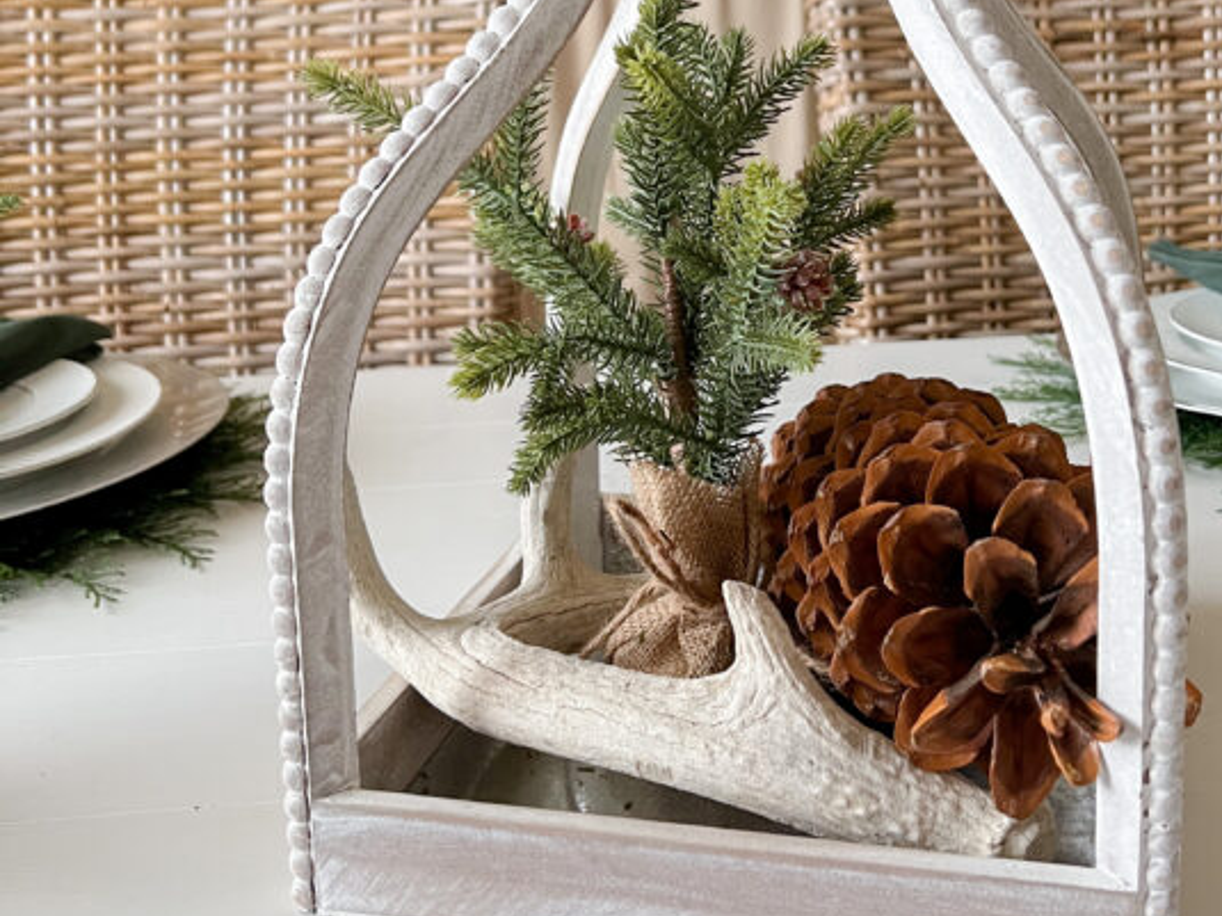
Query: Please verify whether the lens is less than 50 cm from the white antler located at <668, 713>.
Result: No
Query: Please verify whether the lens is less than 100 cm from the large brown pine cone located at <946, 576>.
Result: Yes
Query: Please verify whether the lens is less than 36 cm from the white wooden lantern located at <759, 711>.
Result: No
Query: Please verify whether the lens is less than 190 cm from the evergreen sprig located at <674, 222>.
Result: Yes
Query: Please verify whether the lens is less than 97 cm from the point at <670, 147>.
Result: Yes
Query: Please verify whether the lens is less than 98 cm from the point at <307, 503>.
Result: Yes
